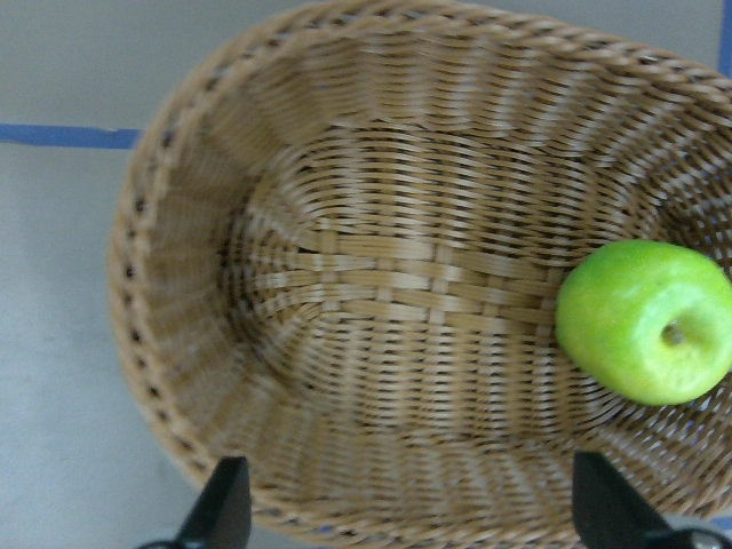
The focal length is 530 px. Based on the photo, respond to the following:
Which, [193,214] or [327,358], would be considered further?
[327,358]

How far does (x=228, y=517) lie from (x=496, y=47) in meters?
0.208

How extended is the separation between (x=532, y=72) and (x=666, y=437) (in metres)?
0.212

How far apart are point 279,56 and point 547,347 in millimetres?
207

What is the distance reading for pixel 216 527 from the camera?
0.377 feet

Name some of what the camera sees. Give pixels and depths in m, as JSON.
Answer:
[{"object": "basket floor", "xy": [343, 286], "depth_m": 0.281}, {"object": "green apple", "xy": [646, 320], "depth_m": 0.244}]

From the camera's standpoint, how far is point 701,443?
0.283 metres

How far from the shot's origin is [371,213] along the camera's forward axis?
279 mm

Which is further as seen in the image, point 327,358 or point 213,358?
point 327,358

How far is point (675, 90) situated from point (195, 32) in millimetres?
233

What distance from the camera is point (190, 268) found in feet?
0.800

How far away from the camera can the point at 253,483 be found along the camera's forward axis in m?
0.229

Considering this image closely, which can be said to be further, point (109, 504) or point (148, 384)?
point (109, 504)

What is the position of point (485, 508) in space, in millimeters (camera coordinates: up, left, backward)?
(-116, -58, -263)

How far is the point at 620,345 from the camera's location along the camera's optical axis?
0.814 ft

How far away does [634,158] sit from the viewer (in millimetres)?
289

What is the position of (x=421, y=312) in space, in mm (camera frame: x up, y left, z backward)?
(-21, -29, -288)

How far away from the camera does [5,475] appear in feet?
0.917
